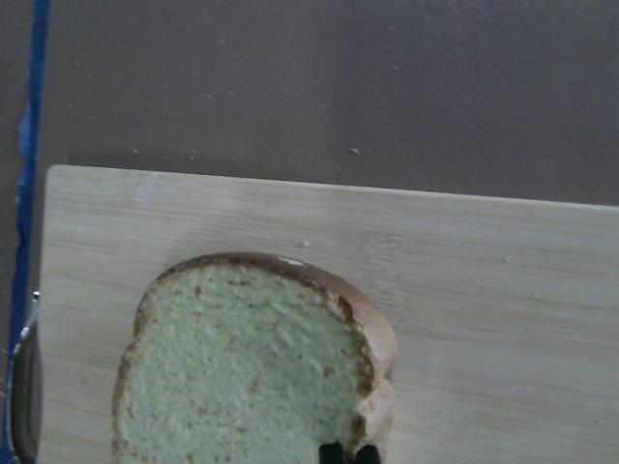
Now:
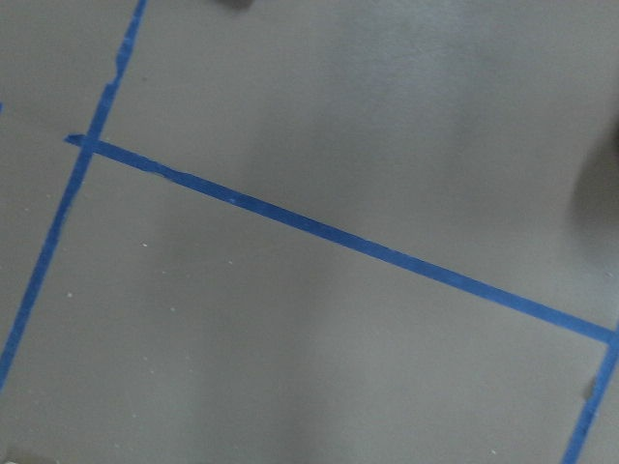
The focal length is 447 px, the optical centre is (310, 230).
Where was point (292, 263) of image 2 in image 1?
out of view
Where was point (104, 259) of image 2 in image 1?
out of view
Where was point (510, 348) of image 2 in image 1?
out of view
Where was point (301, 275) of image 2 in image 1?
out of view
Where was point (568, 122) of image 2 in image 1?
out of view
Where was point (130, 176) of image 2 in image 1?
out of view
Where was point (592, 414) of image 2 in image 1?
out of view
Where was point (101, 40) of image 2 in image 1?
out of view
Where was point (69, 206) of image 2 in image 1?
out of view
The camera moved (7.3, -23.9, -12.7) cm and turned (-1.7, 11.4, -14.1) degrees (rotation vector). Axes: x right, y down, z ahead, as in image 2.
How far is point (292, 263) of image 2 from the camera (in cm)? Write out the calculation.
Match in image 1: out of view, so can't triangulate
Estimated depth ≈ 31.7 cm
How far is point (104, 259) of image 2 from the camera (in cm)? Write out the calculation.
Match in image 1: out of view, so can't triangulate
Estimated depth ≈ 32.3 cm
